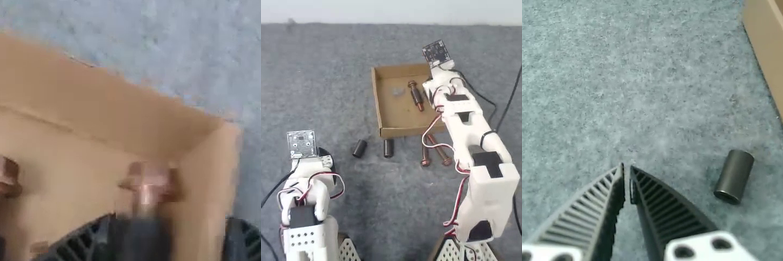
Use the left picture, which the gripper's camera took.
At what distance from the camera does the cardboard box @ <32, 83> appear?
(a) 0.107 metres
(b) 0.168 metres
b
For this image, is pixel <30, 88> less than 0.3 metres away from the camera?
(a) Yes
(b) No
a
